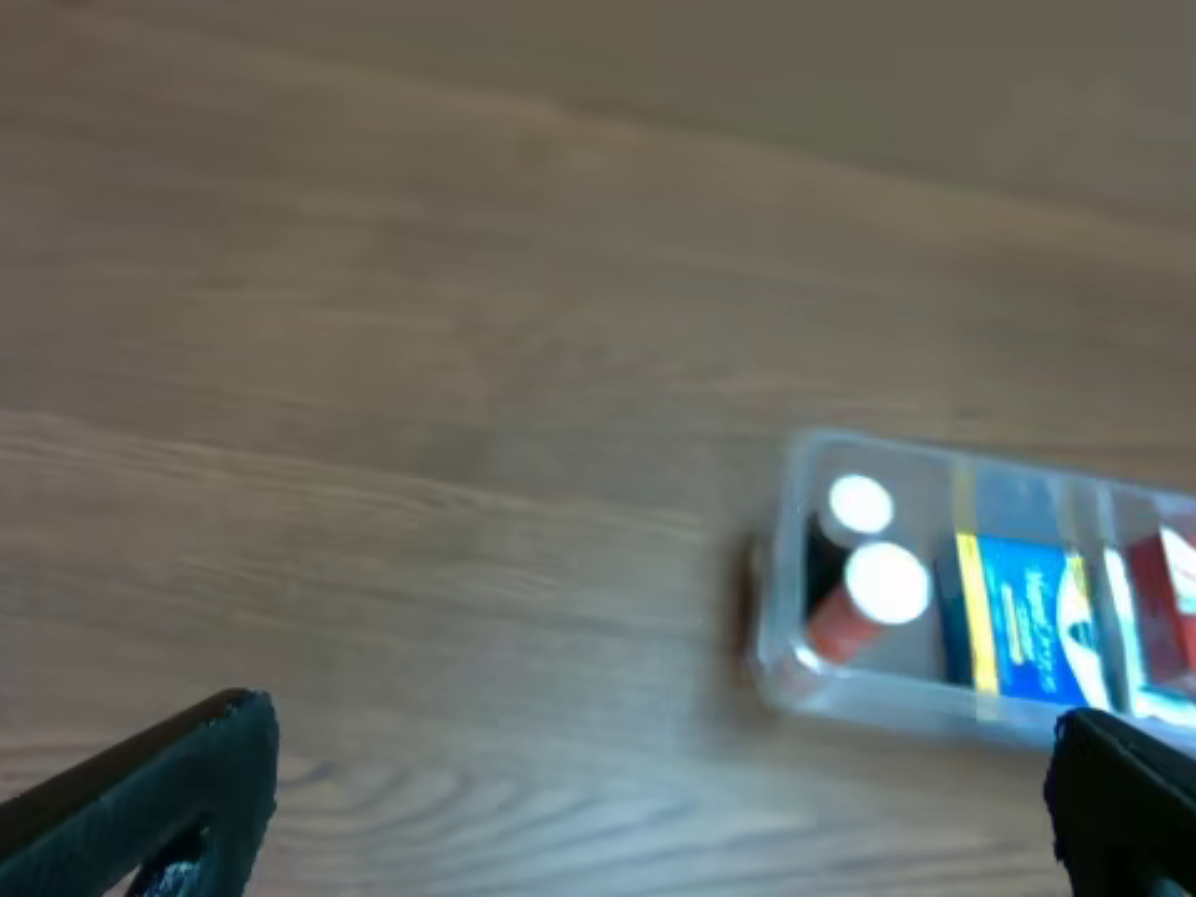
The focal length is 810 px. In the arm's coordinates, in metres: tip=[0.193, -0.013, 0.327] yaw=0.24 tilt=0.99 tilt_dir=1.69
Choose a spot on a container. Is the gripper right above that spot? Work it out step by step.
Container: at (965, 494)
Going straight down, the gripper lands at: (524, 872)
Error right in the picture ≈ 0.221 m
Error up in the picture ≈ 0.189 m
Picture right, in the arm's axes = (cos(yaw), sin(yaw)) = (cos(0.24), sin(0.24)) = (0.971, 0.238)
Picture up, in the arm's axes = (-sin(yaw), cos(yaw)) = (-0.238, 0.971)
Move = error right · picture right + error up · picture up = 0.221 · (0.971, 0.238) + 0.189 · (-0.238, 0.971) = (0.170, 0.236) m
Target = tip + move = (0.193, -0.013) + (0.170, 0.236) = (0.363, 0.223) m
Length of the move = √(0.170² + 0.236²) = 0.291 m
Lined up (within 0.02 m)? 0.291 ≥ 0.02, so no
